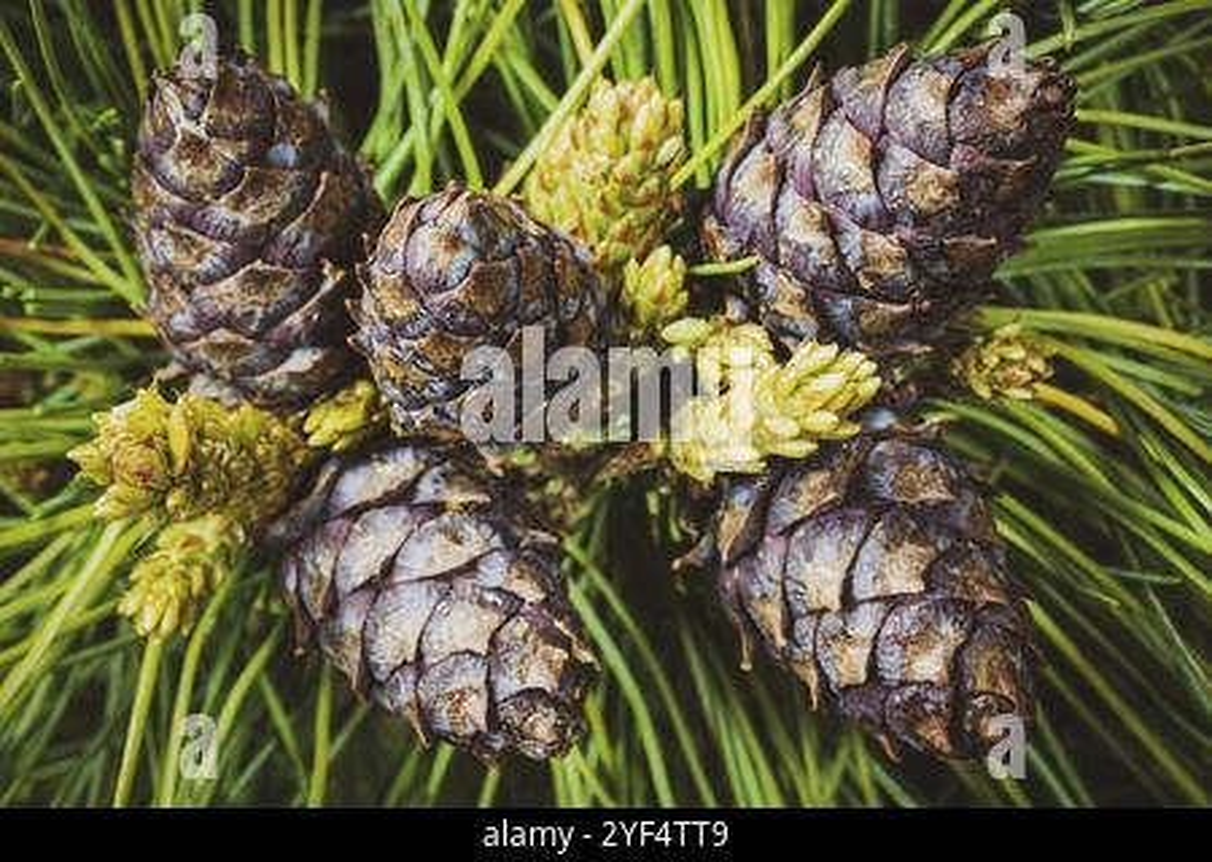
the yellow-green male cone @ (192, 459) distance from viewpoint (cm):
29.8
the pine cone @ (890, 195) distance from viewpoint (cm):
28.8
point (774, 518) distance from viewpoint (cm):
31.0
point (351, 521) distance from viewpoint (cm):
31.6
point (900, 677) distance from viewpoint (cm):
29.6
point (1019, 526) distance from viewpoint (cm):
35.1
